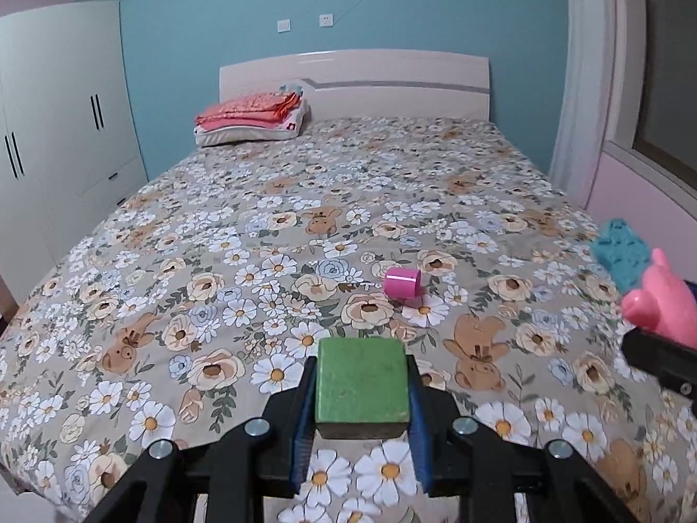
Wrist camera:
the green block est. width (inches) = 1
farther from camera (the green block vs the small pink cylinder) = small pink cylinder
far object the floral bedspread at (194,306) vs the headboard = headboard
